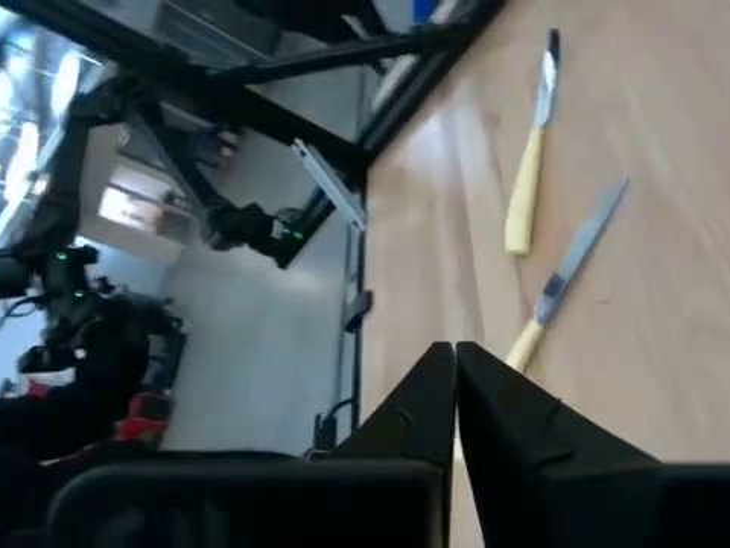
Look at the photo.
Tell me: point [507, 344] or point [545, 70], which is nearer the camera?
point [507, 344]
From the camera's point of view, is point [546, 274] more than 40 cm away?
no
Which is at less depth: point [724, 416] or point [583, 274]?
point [724, 416]
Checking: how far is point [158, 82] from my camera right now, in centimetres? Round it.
62 cm
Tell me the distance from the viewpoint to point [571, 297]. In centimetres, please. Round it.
31 cm
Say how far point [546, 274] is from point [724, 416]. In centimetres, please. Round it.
15 cm
